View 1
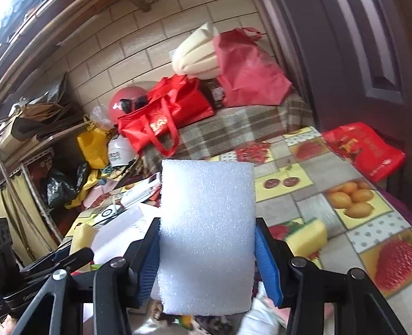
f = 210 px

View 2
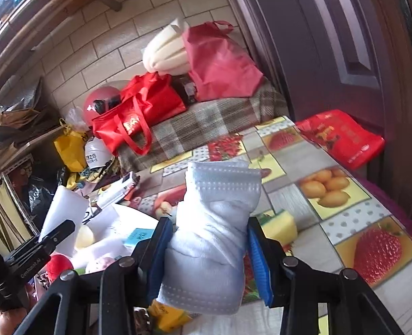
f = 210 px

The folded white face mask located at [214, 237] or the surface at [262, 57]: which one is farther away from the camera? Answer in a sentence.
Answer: The farther one is the surface at [262, 57].
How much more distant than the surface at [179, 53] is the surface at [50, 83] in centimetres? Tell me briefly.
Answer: Estimated 22.7 cm.
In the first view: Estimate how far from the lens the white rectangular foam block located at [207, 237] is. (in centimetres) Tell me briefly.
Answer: 10.4 cm.
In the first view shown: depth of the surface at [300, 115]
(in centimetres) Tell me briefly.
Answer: 70.1 cm or so.
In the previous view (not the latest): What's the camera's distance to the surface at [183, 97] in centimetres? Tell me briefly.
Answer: About 78.4 cm from the camera.
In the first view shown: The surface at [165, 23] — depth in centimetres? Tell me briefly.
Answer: Maybe 93.8 cm.
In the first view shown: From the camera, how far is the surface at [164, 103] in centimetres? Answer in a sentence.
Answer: The depth is 77.6 cm.
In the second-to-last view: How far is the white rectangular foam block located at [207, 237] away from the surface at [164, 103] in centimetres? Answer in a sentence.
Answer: The distance is about 74.7 cm.
